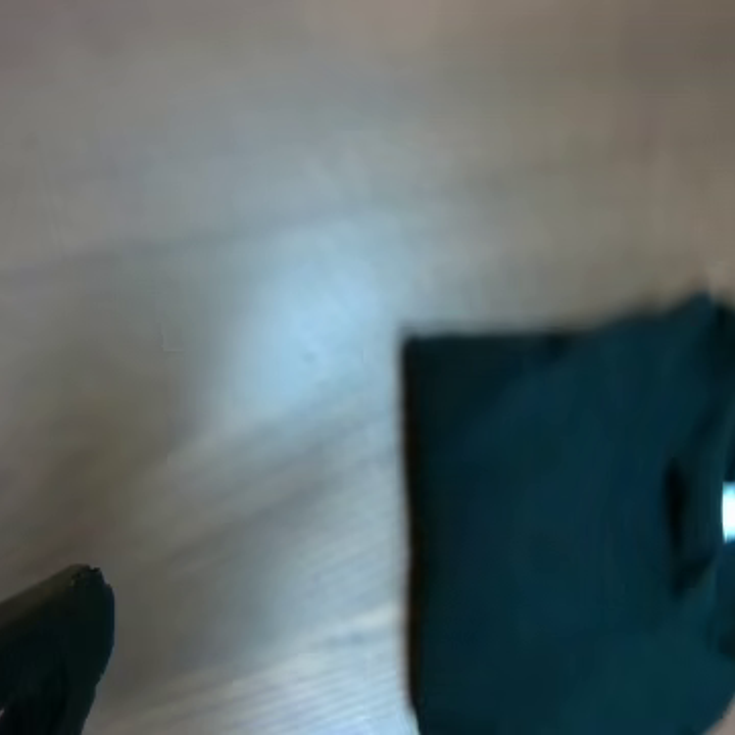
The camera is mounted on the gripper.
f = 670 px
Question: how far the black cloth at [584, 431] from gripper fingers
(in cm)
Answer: 29.5

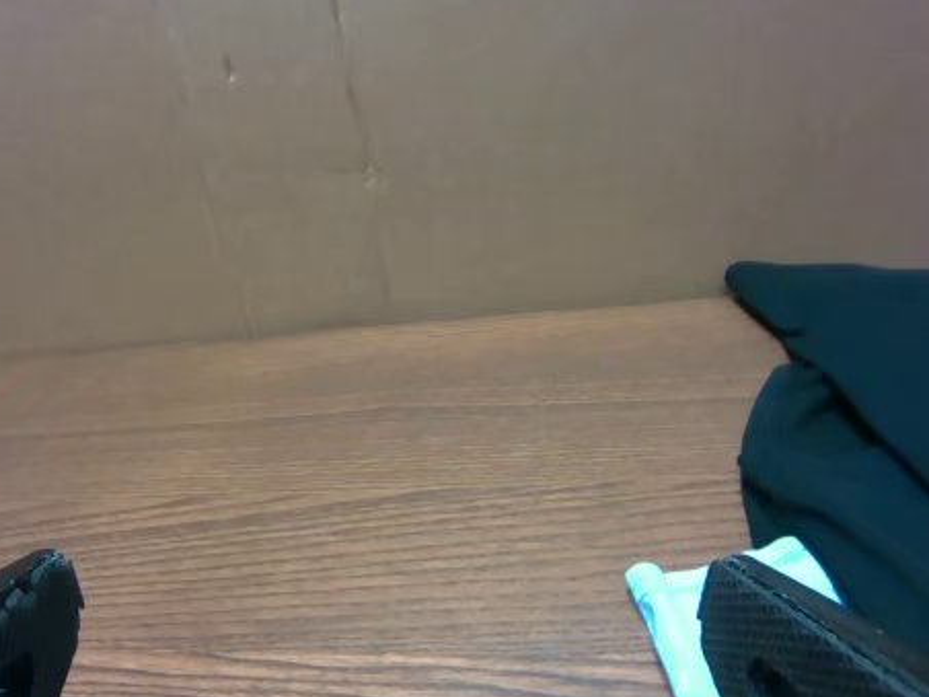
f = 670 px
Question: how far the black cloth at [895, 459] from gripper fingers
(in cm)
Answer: 37.4

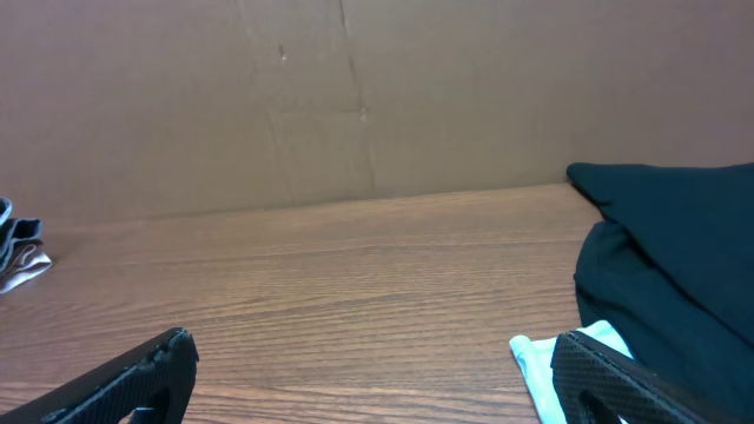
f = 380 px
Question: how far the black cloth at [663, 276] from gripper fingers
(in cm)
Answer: 37.6

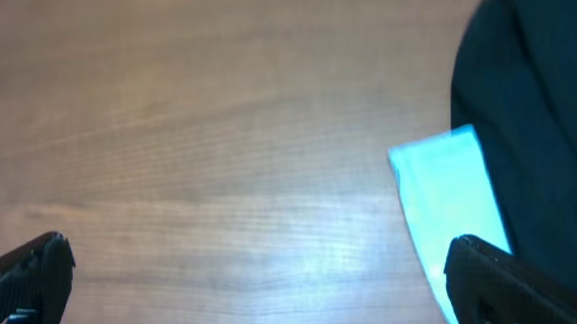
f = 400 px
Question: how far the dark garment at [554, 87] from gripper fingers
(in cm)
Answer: 40.4

